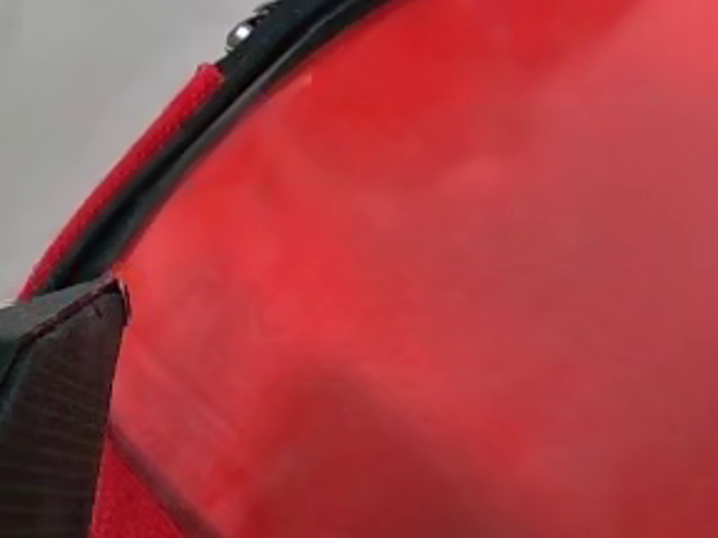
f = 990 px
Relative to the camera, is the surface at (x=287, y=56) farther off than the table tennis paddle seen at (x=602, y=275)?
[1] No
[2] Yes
2
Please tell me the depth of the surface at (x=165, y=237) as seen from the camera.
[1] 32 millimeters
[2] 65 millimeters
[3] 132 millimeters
3
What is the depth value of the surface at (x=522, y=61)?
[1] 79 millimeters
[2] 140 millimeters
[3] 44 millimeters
2
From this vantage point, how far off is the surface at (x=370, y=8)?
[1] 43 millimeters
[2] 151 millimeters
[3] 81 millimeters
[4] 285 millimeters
2
